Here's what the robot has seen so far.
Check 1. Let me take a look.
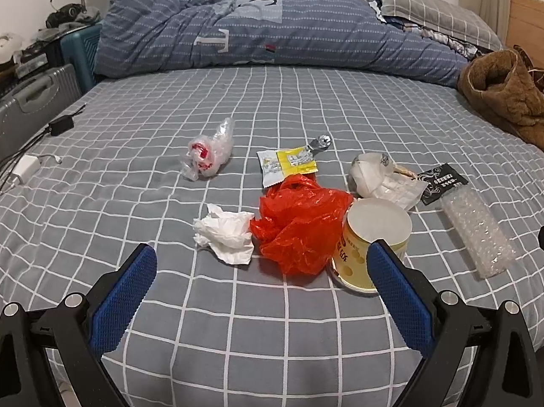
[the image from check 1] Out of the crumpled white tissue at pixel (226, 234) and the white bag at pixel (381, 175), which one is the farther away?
The white bag is farther.
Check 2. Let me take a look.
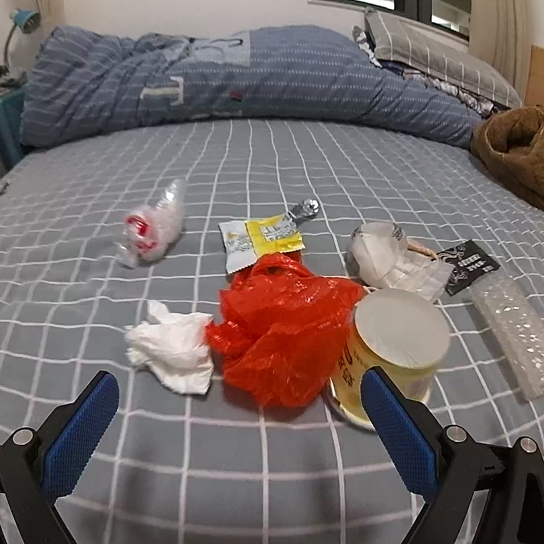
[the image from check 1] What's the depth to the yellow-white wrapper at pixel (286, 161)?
That's 14.7 inches.
